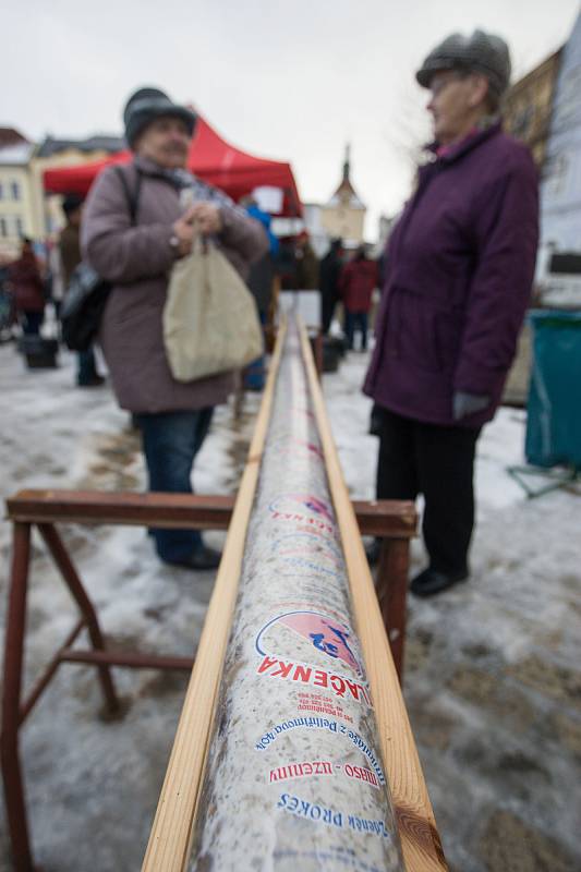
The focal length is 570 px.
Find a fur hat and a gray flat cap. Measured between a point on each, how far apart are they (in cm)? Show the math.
Fur hat: at (152, 111), depth ~ 179.8 cm
Gray flat cap: at (470, 59), depth ~ 168.5 cm
Difference across the image ~ 97.0 cm
Depth difference = 179.8 - 168.5 = 11.3 cm
Total distance = sqrt(difference across the image**2 + depth difference**2) = sqrt(97.0**2 + 11.3**2) = 97.7 cm
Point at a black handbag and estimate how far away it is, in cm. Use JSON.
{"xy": [91, 291], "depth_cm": 188.4}
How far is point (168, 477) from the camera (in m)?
2.148
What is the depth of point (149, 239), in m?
1.746
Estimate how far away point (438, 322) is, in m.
1.836
